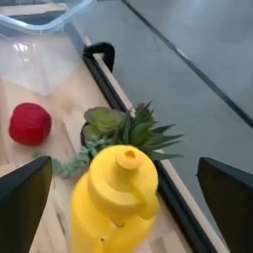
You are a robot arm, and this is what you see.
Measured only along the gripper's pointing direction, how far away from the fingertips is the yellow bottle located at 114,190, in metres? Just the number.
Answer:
0.024
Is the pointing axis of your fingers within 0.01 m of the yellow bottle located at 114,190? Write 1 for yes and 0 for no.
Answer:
0
